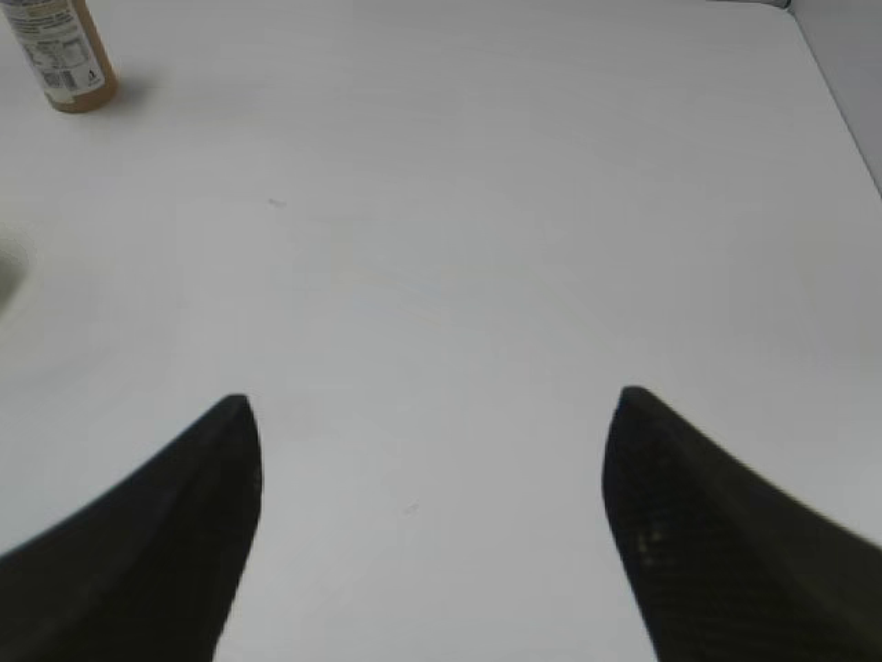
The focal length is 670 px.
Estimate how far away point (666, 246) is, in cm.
42.6
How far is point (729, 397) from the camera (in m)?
0.36
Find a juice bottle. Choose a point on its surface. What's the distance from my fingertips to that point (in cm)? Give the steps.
Where the fingertips would meet: at (437, 447), depth: about 12.1 cm
Juice bottle: at (61, 55), depth: about 46.1 cm
Ahead = object depth - fingertip depth = 46.1 - 12.1 = 34.0 cm
Right of the fingertips: about -25.8 cm
Down from the fingertips: about -19.4 cm
Total distance = sqrt(ahead^2 + right^2 + down^2) = sqrt(34.0^2 + (-25.8)^2 + (-19.4)^2) = 46.9 cm
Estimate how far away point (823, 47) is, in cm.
55.0
